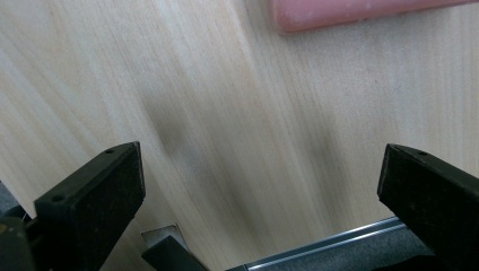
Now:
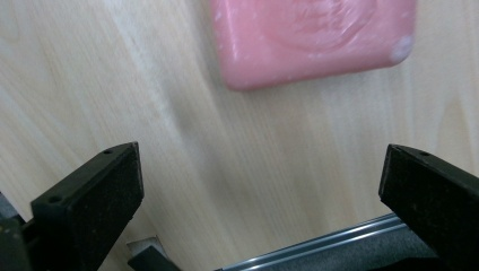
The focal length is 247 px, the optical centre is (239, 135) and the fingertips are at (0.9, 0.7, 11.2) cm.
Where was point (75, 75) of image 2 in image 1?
[81, 20]
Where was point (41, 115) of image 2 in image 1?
[40, 74]
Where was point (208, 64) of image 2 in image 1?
[247, 8]
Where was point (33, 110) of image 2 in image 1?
[30, 66]
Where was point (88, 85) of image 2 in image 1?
[98, 34]
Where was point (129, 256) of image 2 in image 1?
[143, 248]
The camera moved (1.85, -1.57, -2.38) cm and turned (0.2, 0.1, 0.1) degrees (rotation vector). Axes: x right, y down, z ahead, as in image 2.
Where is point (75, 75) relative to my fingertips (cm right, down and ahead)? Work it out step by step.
Same point in image 1: (81, 20)
Lens distortion: small
With the camera's turn undone = (81, 20) rotated by (-0.2, -0.1, -0.1) degrees = (80, 21)
Parallax in y = 21 - 75 = -54 px
Pixels from centre = 21 - 135 = -114 px
Depth = (focal length * move down - pixels from centre * move ahead) / parallax = (247 * (-1.57) - (-114) * (-2.38)) / (-54) = (-387.79 - 271.32) / (-54) = -659.11 / (-54) = 12.2 cm
Right of the camera = (x - centre x) * depth / focal length = (75 - 239) * 12.2 / 247 = -8.1 cm
Down from the camera = (y - centre y) * depth / focal length = (75 - 135) * 12.2 / 247 = -3.0 cm
From the fingertips = (right, down, depth) - fingertips = (-8.1, -3.0, 12.2) - (0.9, 0.7, 11.2) = (-9.0, -3.7, 1.0) cm
If I closed now, would that point be between the fingertips? no
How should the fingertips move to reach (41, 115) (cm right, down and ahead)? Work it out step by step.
Same point in image 1: (40, 74)
Lens distortion: small
With the camera's turn undone = (40, 74) rotated by (-0.2, -0.1, -0.1) degrees = (39, 75)
Parallax in y = 75 - 115 = -40 px
Pixels from centre = 75 - 135 = -60 px
Depth = (focal length * move down - pixels from centre * move ahead) / parallax = (247 * (-1.57) - (-60) * (-2.38)) / (-40) = (-387.79 - 142.8) / (-40) = -530.59 / (-40) = 13.3 cm
Right of the camera = (x - centre x) * depth / focal length = (41 - 239) * 13.3 / 247 = -10.7 cm
Down from the camera = (y - centre y) * depth / focal length = (115 - 135) * 13.3 / 247 = -1.1 cm
From the fingertips = (right, down, depth) - fingertips = (-10.7, -1.1, 13.3) - (0.9, 0.7, 11.2) = (-11.6, -1.8, 2.1) cm
If I closed now, would that point be between the fingertips? no
